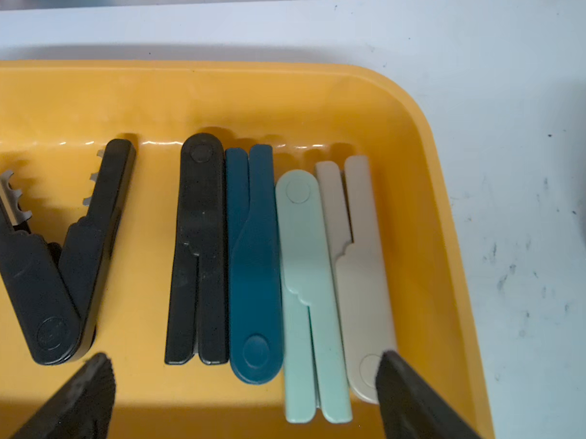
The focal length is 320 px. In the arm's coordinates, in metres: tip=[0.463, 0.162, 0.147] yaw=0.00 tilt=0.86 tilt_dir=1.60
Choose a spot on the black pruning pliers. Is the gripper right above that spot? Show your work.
Black pruning pliers: at (53, 278)
Where the gripper would land: (252, 348)
Error right in the picture ≈ -0.122 m
Error up in the picture ≈ 0.035 m
Picture right, in the arm's axes = (cos(yaw), sin(yaw)) = (cos(0.00), sin(0.00)) = (1.000, 0.000)
Picture up, in the arm's axes = (-sin(yaw), cos(yaw)) = (0.000, 1.000)
Move = error right × picture right + error up × picture up = -0.122 × (1.000, 0.000) + 0.035 × (0.000, 1.000) = (-0.122, 0.035) m
New position = tip + move = (0.463, 0.162) + (-0.122, 0.035) = (0.341, 0.197) m
Distance to move = √((-0.122)² + 0.035²) = 0.127 m
Lined up (within 0.02 m)? 0.127 ≥ 0.02, so no
